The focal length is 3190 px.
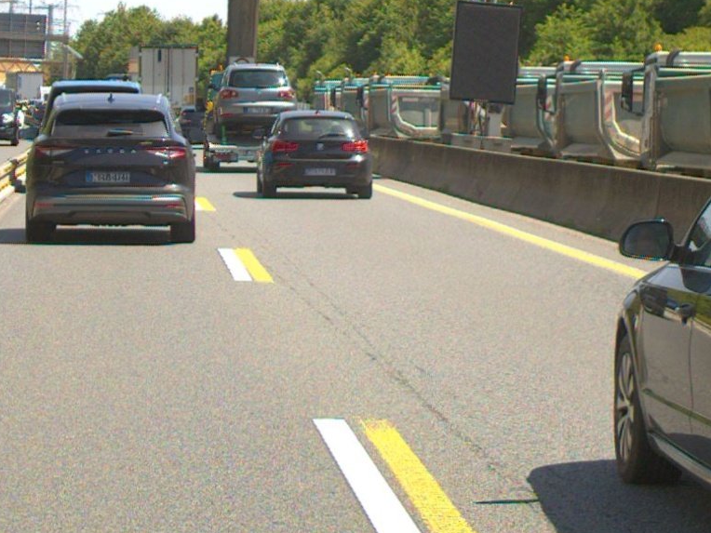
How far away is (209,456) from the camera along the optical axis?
44.5 ft

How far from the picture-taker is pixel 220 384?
1706cm

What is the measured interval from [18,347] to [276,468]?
6.28 meters

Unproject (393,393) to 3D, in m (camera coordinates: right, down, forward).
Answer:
(0.19, 0.65, 16.56)

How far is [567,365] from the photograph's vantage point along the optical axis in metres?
18.9

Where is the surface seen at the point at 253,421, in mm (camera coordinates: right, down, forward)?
(-484, 732, 15169)

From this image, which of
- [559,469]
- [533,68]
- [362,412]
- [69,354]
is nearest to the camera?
[559,469]

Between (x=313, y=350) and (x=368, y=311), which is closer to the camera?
(x=313, y=350)

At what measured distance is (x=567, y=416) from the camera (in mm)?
15656

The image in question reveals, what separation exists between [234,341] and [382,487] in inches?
289

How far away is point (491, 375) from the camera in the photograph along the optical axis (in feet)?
59.0

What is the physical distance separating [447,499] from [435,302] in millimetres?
12122

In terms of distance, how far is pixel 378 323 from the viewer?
21726mm

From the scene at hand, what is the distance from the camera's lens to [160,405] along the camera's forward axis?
51.8 ft

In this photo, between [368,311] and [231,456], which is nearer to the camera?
[231,456]

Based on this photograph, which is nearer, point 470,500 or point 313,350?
point 470,500

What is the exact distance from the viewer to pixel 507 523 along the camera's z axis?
11582 mm

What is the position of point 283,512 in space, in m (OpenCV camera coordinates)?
(-0.27, 0.90, 11.88)

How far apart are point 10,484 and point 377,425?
112 inches

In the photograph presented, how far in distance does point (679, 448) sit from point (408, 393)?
4.64 m

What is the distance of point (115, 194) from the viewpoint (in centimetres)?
3298

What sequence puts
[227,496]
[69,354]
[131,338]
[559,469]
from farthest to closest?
[131,338]
[69,354]
[559,469]
[227,496]

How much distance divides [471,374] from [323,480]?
5.15 metres
